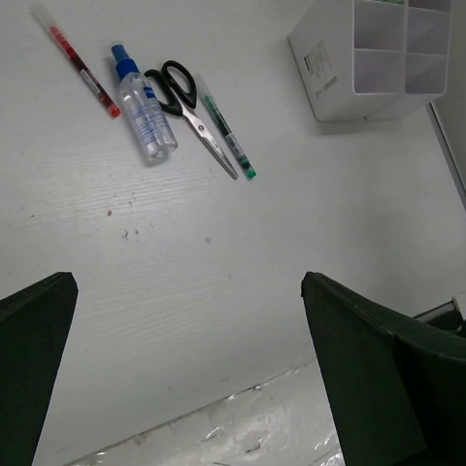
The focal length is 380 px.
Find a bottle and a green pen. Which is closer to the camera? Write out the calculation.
Bottle: pixel (139, 102), depth ≈ 39.1 cm
Green pen: pixel (208, 101), depth ≈ 45.4 cm
Comparison: 39.1 < 45.4
Answer: bottle
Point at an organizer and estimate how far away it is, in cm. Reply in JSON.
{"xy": [372, 57], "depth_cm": 48.0}
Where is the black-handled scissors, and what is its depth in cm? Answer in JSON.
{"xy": [174, 107], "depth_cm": 42.9}
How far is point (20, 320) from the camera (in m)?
0.106
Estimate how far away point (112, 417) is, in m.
0.333
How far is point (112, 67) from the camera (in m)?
0.416
